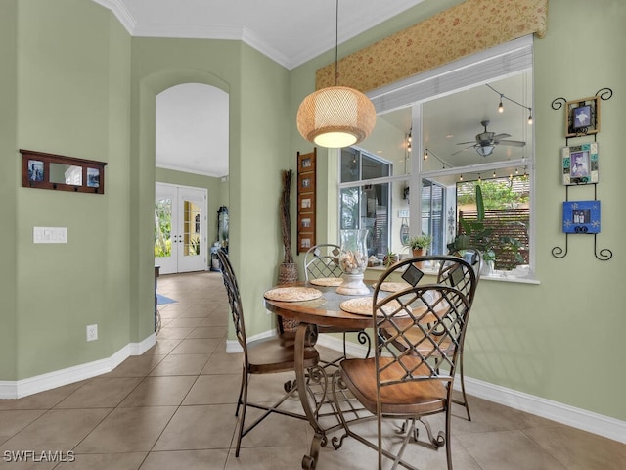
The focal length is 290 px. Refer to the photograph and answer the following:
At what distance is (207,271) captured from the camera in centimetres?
866

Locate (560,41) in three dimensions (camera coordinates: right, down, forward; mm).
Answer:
(1551, -1208, 1841)

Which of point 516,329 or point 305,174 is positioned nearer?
point 516,329

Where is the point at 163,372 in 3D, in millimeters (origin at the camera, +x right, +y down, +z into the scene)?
(-1241, 1144, 2449)

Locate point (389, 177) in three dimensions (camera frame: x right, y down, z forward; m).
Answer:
(0.73, -0.54, 2.80)

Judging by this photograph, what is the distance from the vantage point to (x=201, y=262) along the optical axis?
8.62 m

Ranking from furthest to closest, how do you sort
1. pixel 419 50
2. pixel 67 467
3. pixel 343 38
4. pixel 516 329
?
pixel 343 38, pixel 419 50, pixel 516 329, pixel 67 467

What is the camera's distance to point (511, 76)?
2148 millimetres

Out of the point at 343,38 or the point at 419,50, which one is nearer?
the point at 419,50

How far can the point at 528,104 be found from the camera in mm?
2055

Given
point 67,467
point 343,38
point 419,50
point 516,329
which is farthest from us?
point 343,38

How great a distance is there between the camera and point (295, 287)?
6.50 ft

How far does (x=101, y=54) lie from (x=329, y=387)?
3.25 metres

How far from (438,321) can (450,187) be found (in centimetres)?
162

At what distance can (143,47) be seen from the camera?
9.23 ft

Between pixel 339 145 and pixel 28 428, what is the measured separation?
101 inches

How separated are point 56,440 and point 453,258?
7.43ft

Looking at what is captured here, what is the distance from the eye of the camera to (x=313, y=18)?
8.99 ft

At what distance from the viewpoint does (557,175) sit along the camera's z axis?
6.08ft

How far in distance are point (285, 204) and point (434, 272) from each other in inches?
67.9

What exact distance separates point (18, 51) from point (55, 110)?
40 cm

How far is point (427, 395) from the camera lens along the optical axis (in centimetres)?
124

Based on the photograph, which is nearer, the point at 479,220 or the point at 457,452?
the point at 457,452
